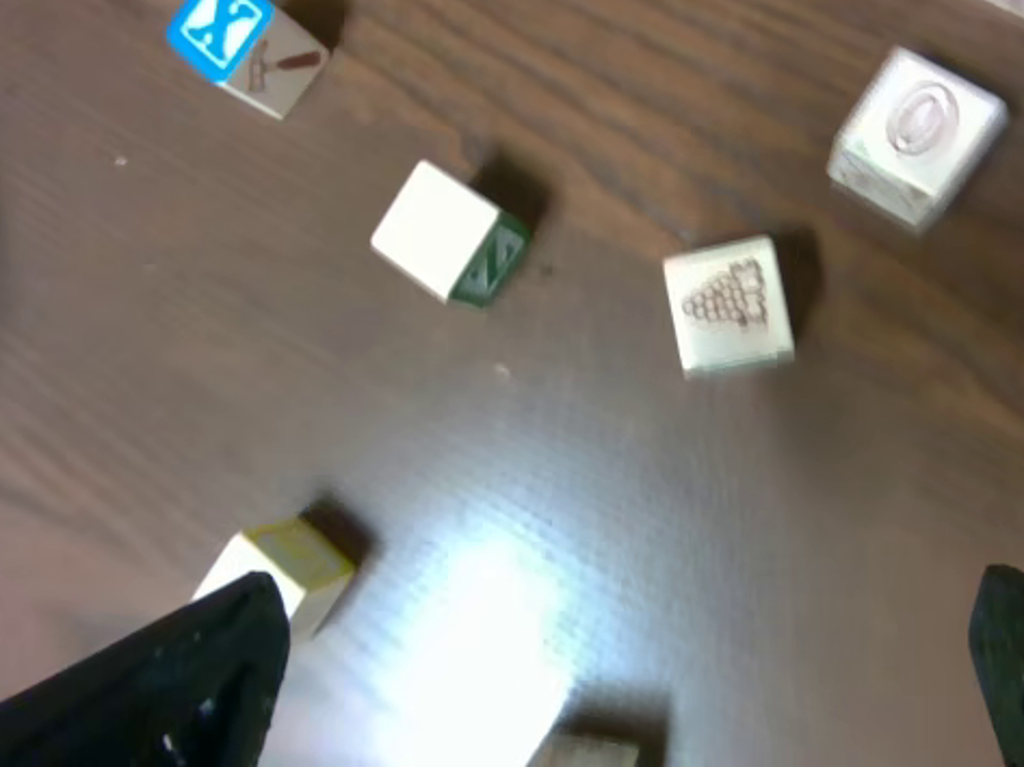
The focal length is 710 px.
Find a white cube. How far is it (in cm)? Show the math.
Position in the image: (724, 287)
Opposite edges: (716, 247), (740, 364)
Span in the image = √((740 - 716)² + (364 - 247)²) = 119 px
True span ≈ 3.2 cm
Distance from the camera = focal length · true span / span in the image = 710 · 3.2 / 119 = 19.1 cm
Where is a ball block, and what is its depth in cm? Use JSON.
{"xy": [247, 48], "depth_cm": 22.0}
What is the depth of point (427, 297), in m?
0.236
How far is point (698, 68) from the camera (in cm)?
22.0
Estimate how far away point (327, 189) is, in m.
0.245
